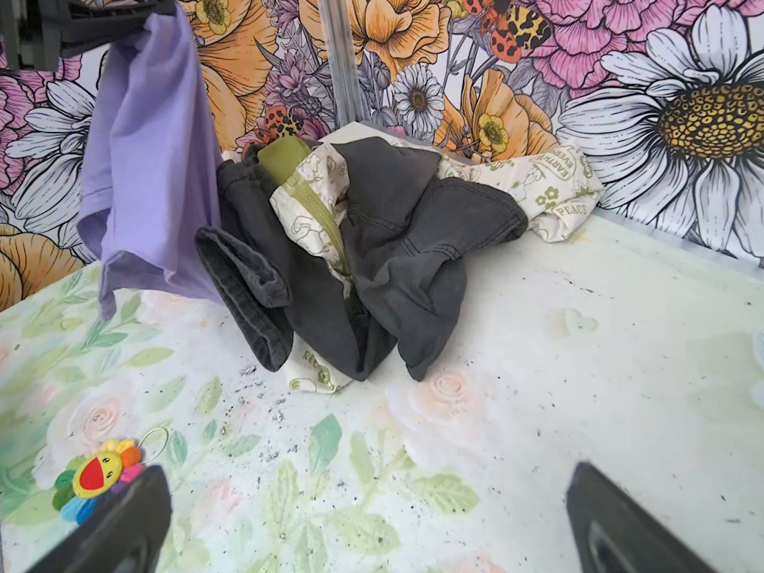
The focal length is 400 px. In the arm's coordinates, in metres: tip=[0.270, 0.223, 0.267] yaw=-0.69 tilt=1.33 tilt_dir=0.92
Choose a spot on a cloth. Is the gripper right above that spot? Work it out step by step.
Cloth: pixel (152, 144)
Spot straight below the gripper: below the image
Gap right in the image ≈ -0.155 m
Gap up in the image ≈ 0.230 m
Image right, in the arm's axes = (cos(yaw), sin(yaw)) = (cos(-0.69), sin(-0.69)) = (0.771, -0.637)
Image up, in the arm's axes = (-sin(yaw), cos(yaw)) = (0.637, 0.771)
Move = gap right · image right + gap up · image up = -0.155 · (0.771, -0.637) + 0.230 · (0.637, 0.771) = (0.027, 0.276) m
New position = tip + move = (0.270, 0.223) + (0.027, 0.276) = (0.297, 0.499) m
Length of the move = √(0.027² + 0.276²) = 0.277 m
Lined up (within 0.02 m)? 0.277 ≥ 0.02, so no
